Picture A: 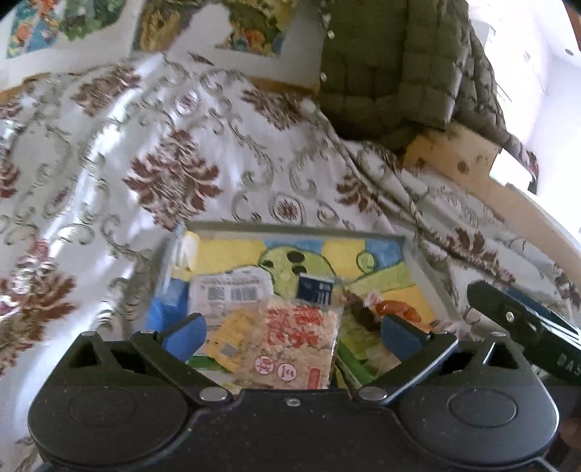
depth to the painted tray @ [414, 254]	41.1 centimetres
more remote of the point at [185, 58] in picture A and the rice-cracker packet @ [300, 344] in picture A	the point at [185, 58] in picture A
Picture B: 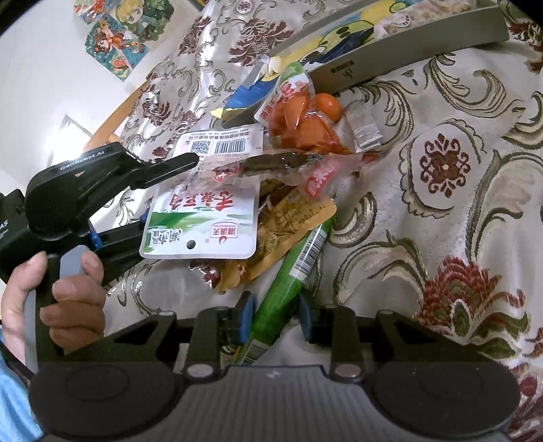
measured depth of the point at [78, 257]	13.7 centimetres
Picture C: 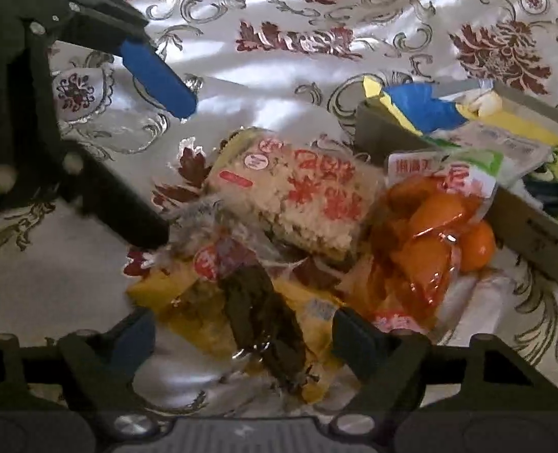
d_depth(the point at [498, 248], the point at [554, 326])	5.0 centimetres
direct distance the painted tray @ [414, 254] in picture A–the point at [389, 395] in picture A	39.4 centimetres
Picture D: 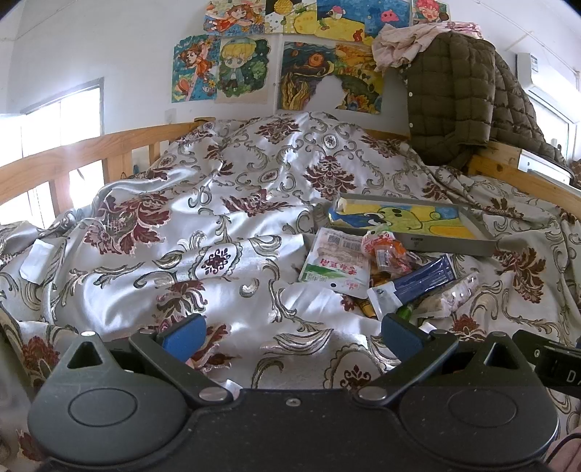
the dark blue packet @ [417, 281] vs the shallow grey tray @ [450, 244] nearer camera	the dark blue packet
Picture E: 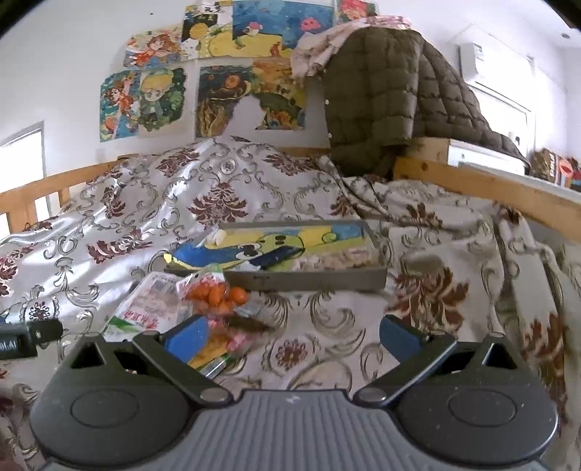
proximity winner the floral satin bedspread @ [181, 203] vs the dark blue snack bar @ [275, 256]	the dark blue snack bar
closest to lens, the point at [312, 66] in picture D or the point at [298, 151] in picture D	the point at [298, 151] in picture D
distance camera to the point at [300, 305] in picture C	17.8 centimetres
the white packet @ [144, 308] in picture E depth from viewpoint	32.5 centimetres
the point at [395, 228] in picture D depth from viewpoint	59.6 centimetres
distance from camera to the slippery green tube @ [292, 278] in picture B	12.6 centimetres
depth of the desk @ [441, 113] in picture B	14.1 centimetres
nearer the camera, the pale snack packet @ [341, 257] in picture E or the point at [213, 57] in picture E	the pale snack packet @ [341, 257] in picture E
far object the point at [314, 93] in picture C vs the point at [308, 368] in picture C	the point at [314, 93] in picture C
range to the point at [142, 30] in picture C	18.6 centimetres
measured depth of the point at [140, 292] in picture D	27.9 centimetres
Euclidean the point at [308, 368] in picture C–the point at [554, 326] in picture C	14.0 centimetres
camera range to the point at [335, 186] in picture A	55.6 centimetres
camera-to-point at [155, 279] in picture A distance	29.2 centimetres
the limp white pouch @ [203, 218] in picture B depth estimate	16.8 centimetres
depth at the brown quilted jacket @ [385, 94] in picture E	72.3 centimetres
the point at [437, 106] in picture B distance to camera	14.5 centimetres
